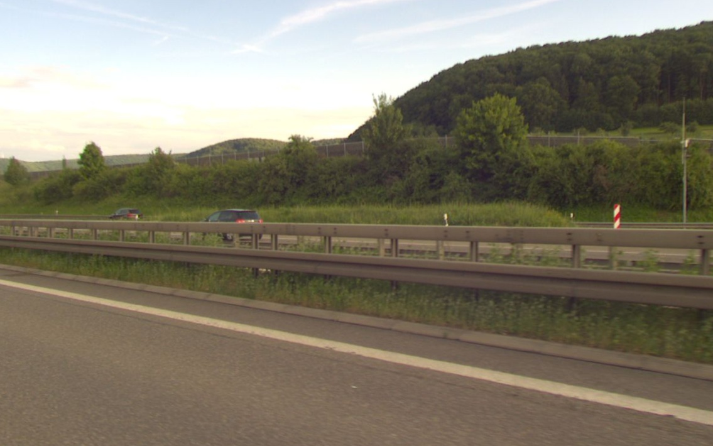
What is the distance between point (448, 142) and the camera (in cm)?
6104

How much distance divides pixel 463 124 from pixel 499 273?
155ft

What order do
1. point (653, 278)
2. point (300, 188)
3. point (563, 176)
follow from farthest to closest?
point (300, 188)
point (563, 176)
point (653, 278)

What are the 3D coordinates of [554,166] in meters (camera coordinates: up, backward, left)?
(4.04, -45.72, -14.59)

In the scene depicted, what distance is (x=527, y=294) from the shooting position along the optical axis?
297 inches

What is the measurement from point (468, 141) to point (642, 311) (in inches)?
1777

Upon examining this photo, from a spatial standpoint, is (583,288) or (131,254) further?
(131,254)

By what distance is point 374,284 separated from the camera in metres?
9.45

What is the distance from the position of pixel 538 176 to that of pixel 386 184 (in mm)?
14322

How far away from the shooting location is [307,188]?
62762 mm

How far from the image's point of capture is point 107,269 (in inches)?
541

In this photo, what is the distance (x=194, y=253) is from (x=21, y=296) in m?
3.19

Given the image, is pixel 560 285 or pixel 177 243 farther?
pixel 177 243

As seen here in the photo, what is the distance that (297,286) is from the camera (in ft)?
31.4

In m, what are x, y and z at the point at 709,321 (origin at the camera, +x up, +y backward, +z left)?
(-0.91, -5.97, -3.39)

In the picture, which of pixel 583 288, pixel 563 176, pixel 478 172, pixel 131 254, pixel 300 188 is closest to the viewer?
pixel 583 288

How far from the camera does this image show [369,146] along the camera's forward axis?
58549mm

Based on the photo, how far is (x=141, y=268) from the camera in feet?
42.5

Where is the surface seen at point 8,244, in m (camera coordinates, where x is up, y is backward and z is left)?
(-0.57, -17.78, 9.70)

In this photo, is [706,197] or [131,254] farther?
[706,197]

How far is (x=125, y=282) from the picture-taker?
41.5ft

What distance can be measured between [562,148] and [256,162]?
40320 millimetres

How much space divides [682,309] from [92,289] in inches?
398
